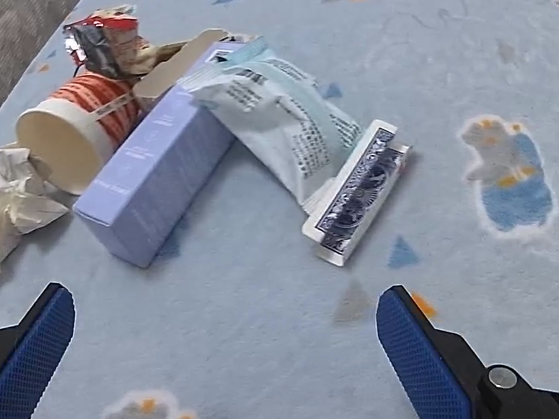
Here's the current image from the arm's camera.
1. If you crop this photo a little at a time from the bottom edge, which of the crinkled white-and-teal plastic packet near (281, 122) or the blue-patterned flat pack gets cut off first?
the blue-patterned flat pack
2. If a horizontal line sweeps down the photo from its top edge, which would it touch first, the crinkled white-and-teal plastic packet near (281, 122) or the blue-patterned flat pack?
the crinkled white-and-teal plastic packet
